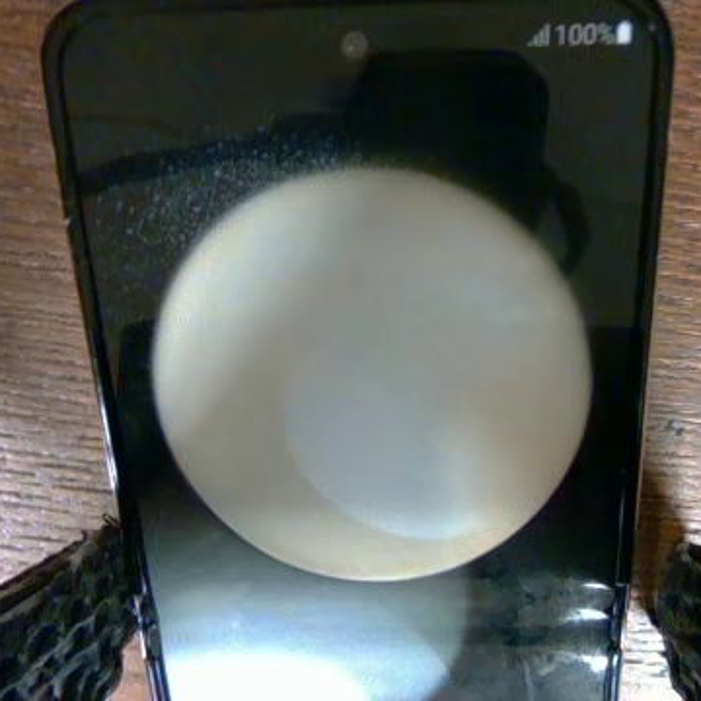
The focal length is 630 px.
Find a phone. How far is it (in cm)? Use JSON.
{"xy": [224, 96], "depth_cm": 7.6}
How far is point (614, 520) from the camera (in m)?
0.092
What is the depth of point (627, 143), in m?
0.078
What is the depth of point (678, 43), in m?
0.080
